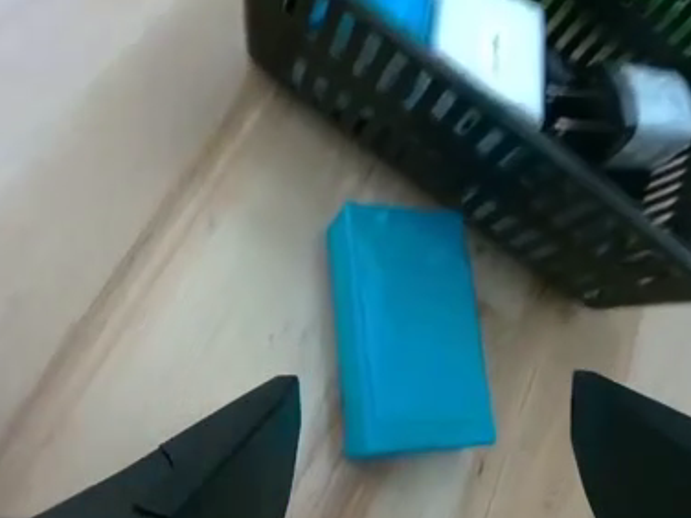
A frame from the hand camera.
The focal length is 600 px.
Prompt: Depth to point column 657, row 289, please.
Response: 5.8 inches

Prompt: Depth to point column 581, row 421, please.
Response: 3.8 inches

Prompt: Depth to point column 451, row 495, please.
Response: 5.7 inches

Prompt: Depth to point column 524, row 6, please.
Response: 7.0 inches

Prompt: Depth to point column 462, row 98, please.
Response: 5.1 inches

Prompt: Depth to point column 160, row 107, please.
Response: 6.2 inches

